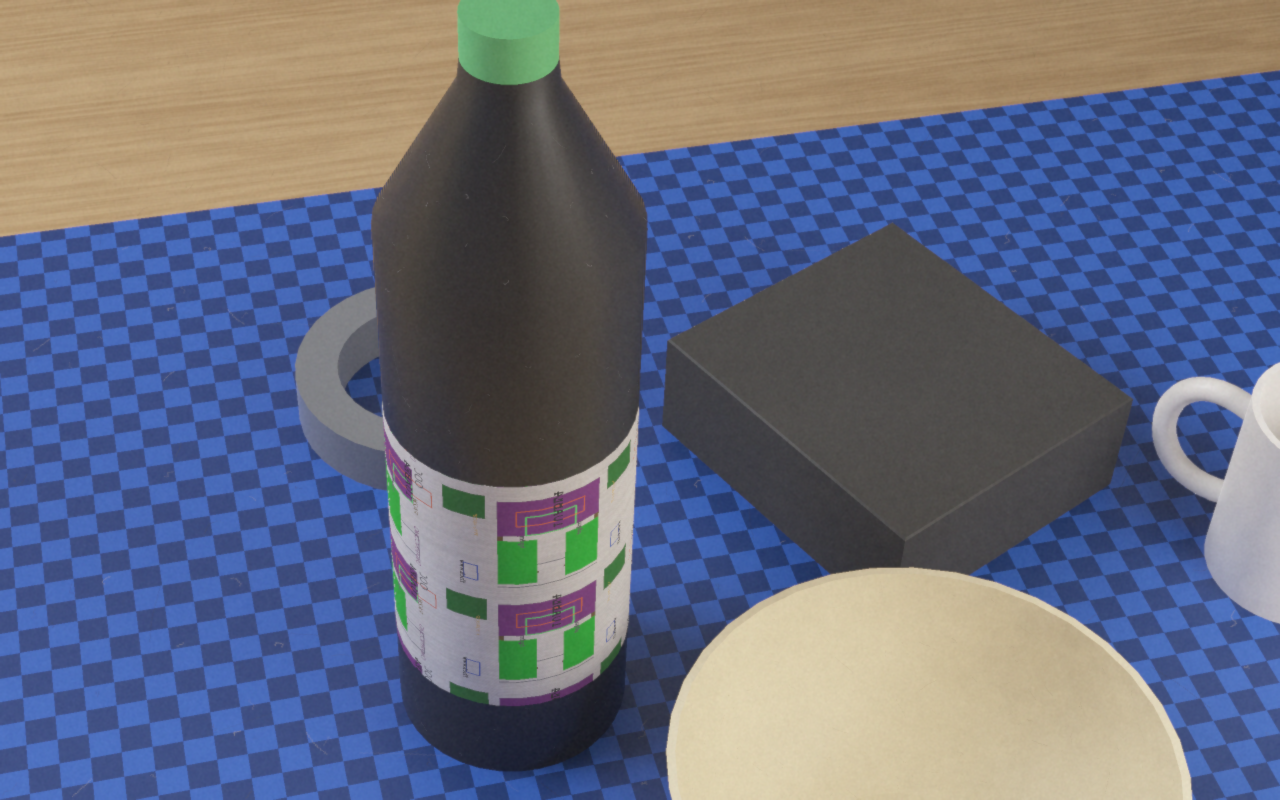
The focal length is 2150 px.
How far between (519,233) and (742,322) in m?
0.289

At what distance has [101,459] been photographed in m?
0.925

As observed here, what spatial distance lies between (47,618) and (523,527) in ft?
0.806

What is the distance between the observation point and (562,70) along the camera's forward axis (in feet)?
7.326

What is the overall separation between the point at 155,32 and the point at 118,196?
0.275 m

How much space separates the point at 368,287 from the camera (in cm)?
101.2

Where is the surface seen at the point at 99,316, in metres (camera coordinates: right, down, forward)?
(-0.249, -0.038, 0.990)

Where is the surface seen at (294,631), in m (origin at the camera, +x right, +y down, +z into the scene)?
(-0.138, 0.092, 0.860)

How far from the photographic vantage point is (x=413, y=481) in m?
0.724

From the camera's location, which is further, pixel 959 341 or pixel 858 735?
pixel 959 341

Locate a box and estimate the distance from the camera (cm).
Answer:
(892, 411), 88.8 cm

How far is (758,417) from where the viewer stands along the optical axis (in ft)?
2.899

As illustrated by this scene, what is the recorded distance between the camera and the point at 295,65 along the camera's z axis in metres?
2.222

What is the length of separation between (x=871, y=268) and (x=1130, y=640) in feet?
0.656

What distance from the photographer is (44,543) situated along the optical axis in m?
0.889

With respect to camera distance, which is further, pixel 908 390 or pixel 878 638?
pixel 908 390

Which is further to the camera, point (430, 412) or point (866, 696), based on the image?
point (866, 696)

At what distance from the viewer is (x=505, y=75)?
629mm
